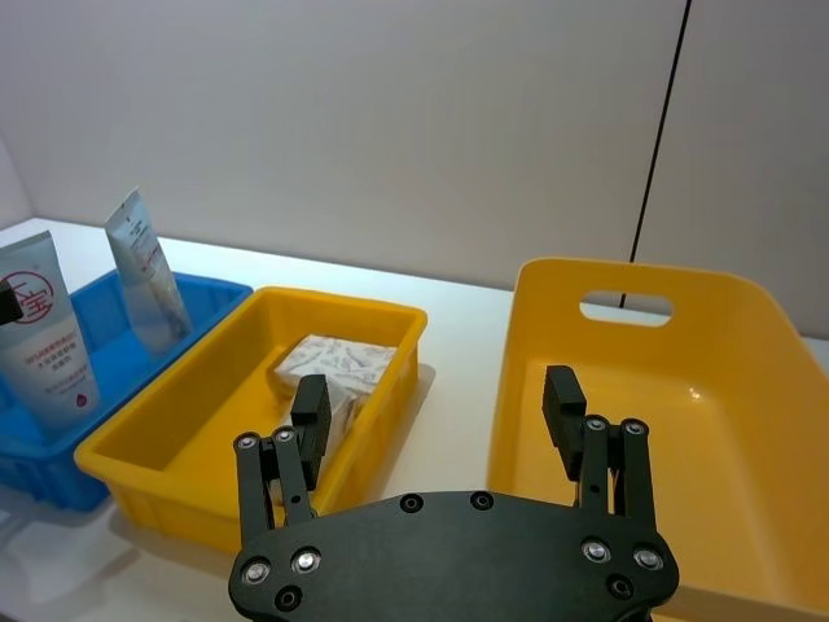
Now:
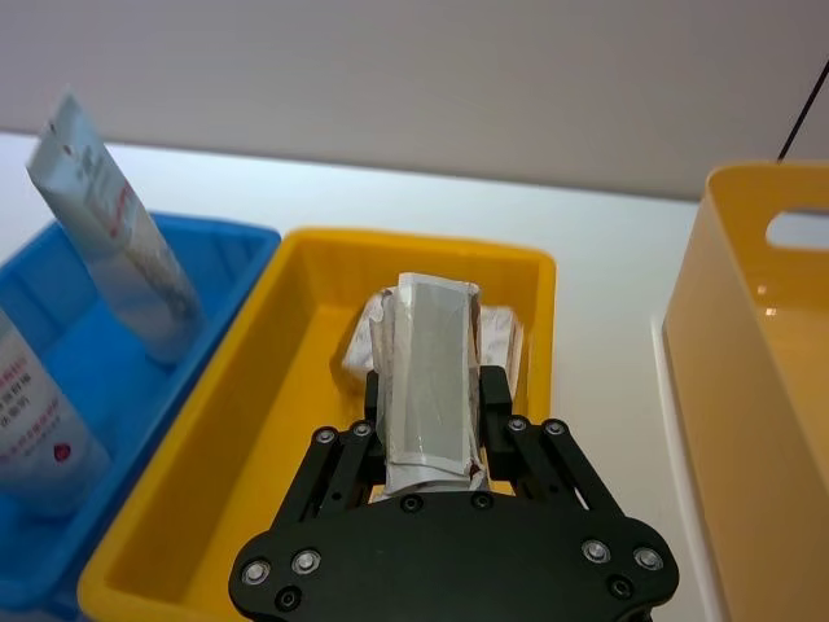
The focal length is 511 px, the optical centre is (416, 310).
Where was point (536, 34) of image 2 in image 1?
[445, 176]
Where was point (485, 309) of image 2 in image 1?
[380, 346]
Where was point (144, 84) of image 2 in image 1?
[189, 195]
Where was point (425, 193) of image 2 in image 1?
[375, 281]
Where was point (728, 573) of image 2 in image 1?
hidden
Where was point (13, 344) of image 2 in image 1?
[71, 322]
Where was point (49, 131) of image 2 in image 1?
[120, 207]
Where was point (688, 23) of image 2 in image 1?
[538, 175]
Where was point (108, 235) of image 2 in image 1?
[140, 269]
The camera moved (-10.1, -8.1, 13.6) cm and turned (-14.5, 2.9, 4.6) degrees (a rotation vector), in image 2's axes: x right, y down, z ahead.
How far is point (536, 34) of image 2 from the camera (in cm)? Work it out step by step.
Match in image 1: (445, 176)
Lens distortion: small
Without the rotation = (445, 176) rotated by (14.5, -2.9, -4.6) degrees = (403, 24)
Disparity in x = 403 - 536 = -133 px
Pixels from centre = 403 - 416 = -13 px
Depth = (focal length · move right - pixels from centre · move ahead) / disparity = (511 · (-10.1) - (-13) · 13.6) / (-133) = (-5161.1 - (-176.8)) / (-133) = -4984.3 / (-133) = 37.5 cm
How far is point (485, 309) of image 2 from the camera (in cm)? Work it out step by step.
Match in image 1: (380, 346)
Lens distortion: small
Without the rotation = (380, 346) rotated by (14.5, -2.9, -4.6) degrees = (351, 219)
Disparity in x = 351 - 485 = -134 px
Pixels from centre = 351 - 416 = -65 px
Depth = (focal length · move right - pixels from centre · move ahead) / disparity = (511 · (-10.1) - (-65) · 13.6) / (-134) = (-5161.1 - (-884)) / (-134) = -4277.1 / (-134) = 31.9 cm
